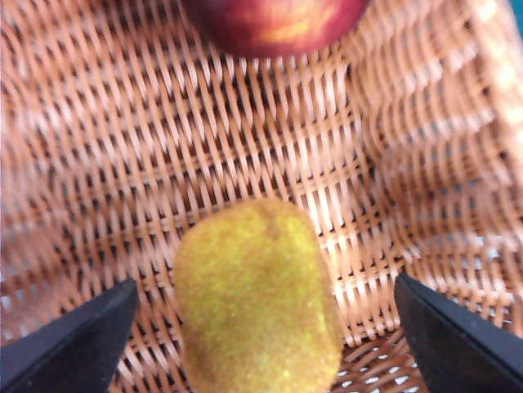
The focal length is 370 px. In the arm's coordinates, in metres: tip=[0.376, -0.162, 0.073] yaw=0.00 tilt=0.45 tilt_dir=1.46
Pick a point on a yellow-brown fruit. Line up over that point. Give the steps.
Yellow-brown fruit: pixel (257, 299)
Going straight down, the gripper lands at: (270, 286)
Error right in the image ≈ -0.004 m
Error up in the image ≈ -0.002 m
Image right, in the arm's axes = (cos(yaw), sin(yaw)) = (cos(0.00), sin(0.00)) = (1.000, 0.000)
Image up, in the arm's axes = (-sin(yaw), cos(yaw)) = (0.000, 1.000)
Move = error right × image right + error up × image up = -0.004 × (1.000, 0.000) + (-0.002) × (0.000, 1.000) = (-0.004, -0.002) m
Goal = tip + move = (0.376, -0.162) + (-0.004, -0.002) = (0.372, -0.164) m
Distance to move = √((-0.004)² + (-0.002)²) = 0.004 m
Already lined up (within 0.02 m)? 0.004 < 0.02, so yes
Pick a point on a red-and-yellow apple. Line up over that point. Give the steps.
Red-and-yellow apple: pixel (274, 20)
Going straight down, the gripper lands at: (270, 286)
Error right in the image ≈ 0.001 m
Error up in the image ≈ 0.084 m
Image right, in the arm's axes = (cos(yaw), sin(yaw)) = (cos(0.00), sin(0.00)) = (1.000, 0.000)
Image up, in the arm's axes = (-sin(yaw), cos(yaw)) = (0.000, 1.000)
Move = error right × image right + error up × image up = 0.001 × (1.000, 0.000) + 0.084 × (0.000, 1.000) = (0.001, 0.084) m
Goal = tip + move = (0.376, -0.162) + (0.001, 0.084) = (0.377, -0.078) m
Distance to move = √(0.001² + 0.084²) = 0.084 m
Already lined up (within 0.02 m)? 0.084 ≥ 0.02, so no
